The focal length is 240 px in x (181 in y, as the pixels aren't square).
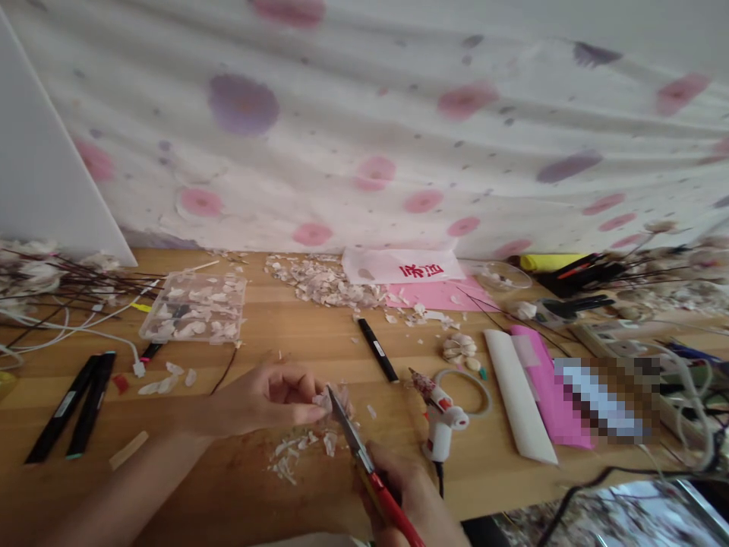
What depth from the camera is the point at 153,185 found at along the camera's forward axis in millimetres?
343

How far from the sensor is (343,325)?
1.554 ft

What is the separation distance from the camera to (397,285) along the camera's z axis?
0.63 metres

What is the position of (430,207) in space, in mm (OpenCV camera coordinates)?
(135, -194, 582)

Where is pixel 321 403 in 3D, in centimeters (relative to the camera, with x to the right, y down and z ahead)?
(-3.8, 14.8, 20.3)

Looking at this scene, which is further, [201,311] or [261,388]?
[201,311]

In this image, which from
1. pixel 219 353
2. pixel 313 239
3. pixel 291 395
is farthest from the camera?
pixel 313 239

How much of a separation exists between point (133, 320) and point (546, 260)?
107.2 cm

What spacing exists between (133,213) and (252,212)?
229mm

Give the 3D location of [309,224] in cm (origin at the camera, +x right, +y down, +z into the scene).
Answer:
(-12.9, -14.7, 53.1)

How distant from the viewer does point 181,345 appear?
1.058 feet

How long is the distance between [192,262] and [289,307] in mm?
274

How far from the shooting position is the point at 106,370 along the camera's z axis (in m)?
0.27

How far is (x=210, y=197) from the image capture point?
39.5 cm

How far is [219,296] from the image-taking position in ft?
1.36

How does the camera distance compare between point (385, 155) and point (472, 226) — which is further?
point (472, 226)

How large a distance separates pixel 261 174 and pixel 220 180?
0.07 meters

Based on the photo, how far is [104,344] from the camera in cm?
28.2

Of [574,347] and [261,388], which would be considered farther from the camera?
[574,347]

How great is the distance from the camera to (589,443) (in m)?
0.52

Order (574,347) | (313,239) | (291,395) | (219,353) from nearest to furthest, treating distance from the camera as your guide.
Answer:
(291,395), (219,353), (313,239), (574,347)

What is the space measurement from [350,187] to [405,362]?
0.44 m

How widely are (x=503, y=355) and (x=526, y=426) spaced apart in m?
0.14
